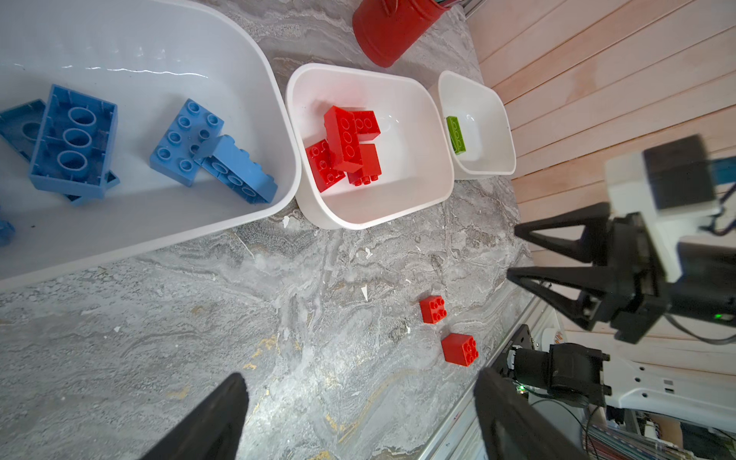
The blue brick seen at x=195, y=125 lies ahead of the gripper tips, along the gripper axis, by 18.0 cm.
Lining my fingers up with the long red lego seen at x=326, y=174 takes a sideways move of 4.0 cm to the left.
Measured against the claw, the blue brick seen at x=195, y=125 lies left.
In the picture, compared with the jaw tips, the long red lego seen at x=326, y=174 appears higher.
